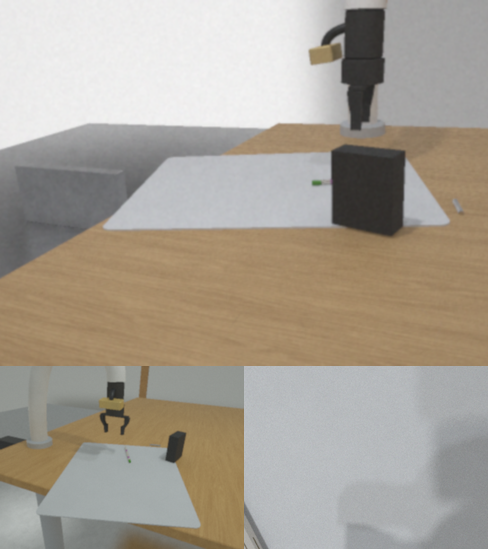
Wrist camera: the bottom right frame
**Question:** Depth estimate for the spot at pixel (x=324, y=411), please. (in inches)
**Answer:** Depth: 6.4 in.

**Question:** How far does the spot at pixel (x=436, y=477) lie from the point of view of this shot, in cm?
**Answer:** Its depth is about 17.1 cm.

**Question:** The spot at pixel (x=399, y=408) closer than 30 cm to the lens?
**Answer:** yes

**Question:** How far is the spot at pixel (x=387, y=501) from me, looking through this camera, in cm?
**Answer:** It's 17.0 cm away.

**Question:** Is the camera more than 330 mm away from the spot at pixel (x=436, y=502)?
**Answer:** no

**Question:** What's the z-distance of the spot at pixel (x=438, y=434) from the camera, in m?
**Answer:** Around 0.170 m.

